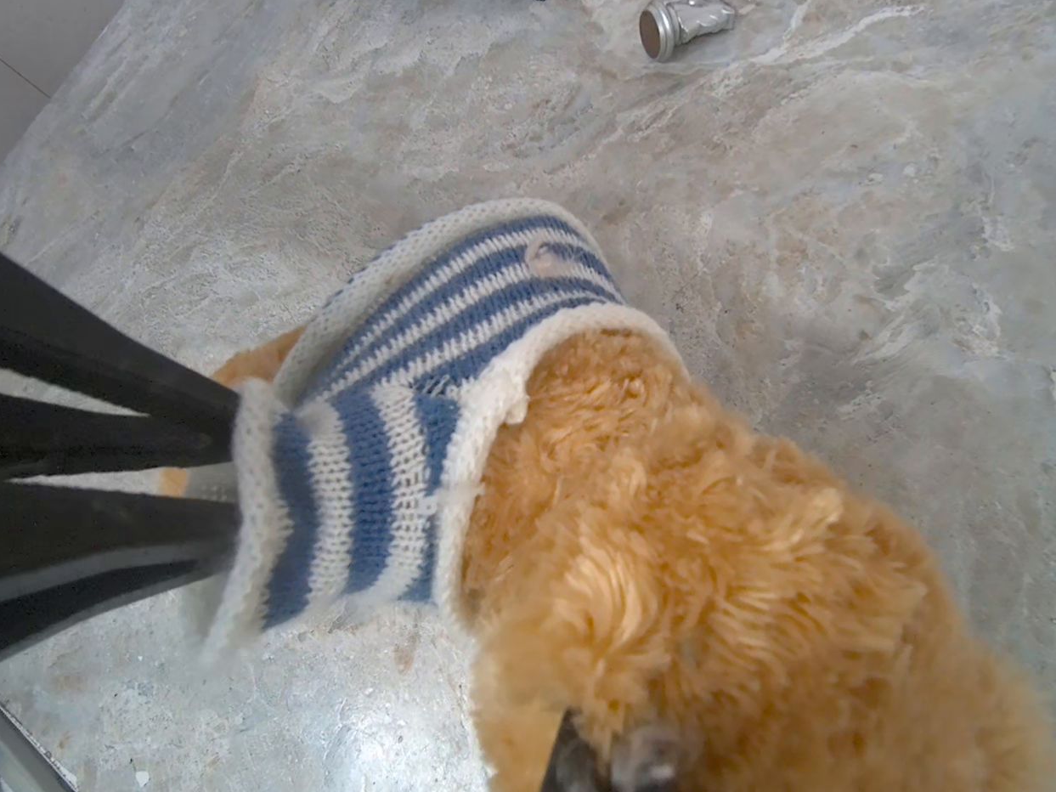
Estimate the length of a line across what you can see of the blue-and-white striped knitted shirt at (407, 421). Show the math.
True size ≈ 13.4 cm
Edge pixels: (237, 639), (569, 216)
Apparent size = sqrt((569 - 237)^2 + (639 - 216)^2) = 538 px
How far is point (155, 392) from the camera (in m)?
0.105
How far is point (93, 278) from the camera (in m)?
0.416
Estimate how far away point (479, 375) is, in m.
0.131
